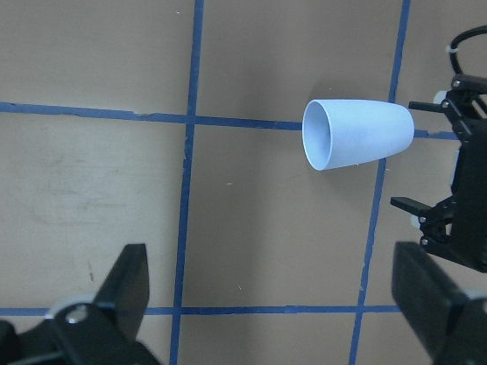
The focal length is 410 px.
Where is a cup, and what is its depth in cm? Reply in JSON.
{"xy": [347, 132], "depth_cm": 41.3}
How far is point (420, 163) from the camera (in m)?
0.515
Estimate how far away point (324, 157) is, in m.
0.455
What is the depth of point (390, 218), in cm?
52.2
